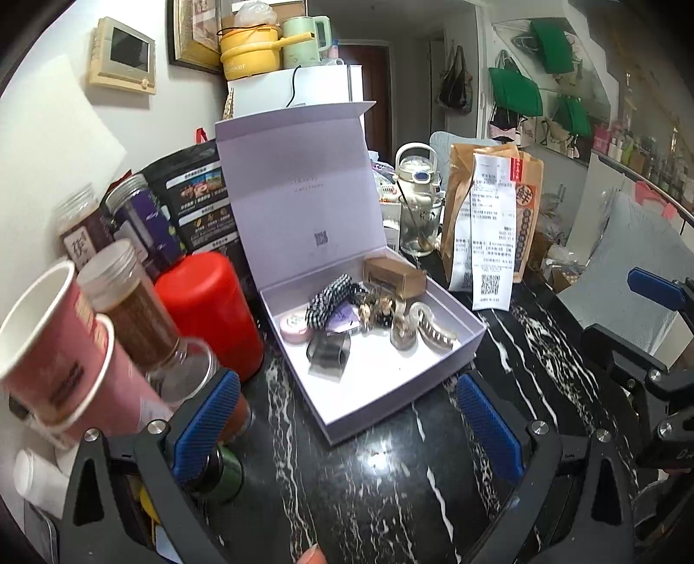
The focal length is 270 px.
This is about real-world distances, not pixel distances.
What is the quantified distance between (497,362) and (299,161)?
39.5cm

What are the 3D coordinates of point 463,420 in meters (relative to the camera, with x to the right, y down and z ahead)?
(0.137, 0.147, 0.263)

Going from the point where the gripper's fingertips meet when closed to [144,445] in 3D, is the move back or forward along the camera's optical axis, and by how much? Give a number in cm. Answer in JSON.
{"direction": "back", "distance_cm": 7.8}

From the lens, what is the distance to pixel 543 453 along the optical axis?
1.95 inches

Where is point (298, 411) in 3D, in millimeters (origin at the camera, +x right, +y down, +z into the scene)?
(-56, 138, 289)

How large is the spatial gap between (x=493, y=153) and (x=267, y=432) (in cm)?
49.3

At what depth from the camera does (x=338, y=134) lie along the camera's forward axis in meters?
0.35

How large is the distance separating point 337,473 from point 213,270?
247 mm

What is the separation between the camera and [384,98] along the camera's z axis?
3044mm

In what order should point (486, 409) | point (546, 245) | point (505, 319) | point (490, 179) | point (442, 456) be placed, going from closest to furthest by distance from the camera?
1. point (486, 409)
2. point (442, 456)
3. point (490, 179)
4. point (505, 319)
5. point (546, 245)

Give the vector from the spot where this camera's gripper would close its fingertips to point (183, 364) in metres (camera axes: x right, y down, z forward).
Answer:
(-0.150, 0.031, 0.077)

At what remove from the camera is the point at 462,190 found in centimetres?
35.7

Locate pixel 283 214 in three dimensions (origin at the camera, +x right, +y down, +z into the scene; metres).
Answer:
(-0.086, -0.110, 0.351)

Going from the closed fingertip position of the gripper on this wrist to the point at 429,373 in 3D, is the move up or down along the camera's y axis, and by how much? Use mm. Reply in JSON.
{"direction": "down", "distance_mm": 51}

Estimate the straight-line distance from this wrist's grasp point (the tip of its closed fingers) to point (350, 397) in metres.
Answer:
0.19

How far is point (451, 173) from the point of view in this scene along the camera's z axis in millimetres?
376

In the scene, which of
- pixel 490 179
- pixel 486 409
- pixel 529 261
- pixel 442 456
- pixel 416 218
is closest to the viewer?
pixel 486 409

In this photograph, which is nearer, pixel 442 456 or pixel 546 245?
pixel 442 456

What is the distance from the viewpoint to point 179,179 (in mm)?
273

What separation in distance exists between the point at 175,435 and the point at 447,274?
45.4 cm

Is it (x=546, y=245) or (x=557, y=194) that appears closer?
(x=546, y=245)

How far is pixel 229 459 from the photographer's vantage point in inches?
8.30

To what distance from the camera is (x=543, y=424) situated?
61mm

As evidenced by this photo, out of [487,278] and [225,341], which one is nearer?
[225,341]

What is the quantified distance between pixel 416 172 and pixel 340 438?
0.50m

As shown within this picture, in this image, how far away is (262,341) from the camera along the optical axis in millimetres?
371

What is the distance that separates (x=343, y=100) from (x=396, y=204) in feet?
2.24
